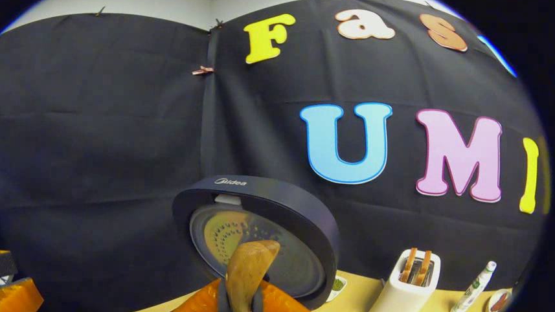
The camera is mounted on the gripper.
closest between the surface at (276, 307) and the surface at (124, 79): the surface at (276, 307)
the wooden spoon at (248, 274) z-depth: 9.6 cm
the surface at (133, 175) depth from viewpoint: 83.2 cm
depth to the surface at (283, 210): 16.5 cm
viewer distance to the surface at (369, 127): 64.9 cm
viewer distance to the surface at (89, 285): 48.4 cm
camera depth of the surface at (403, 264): 37.1 cm
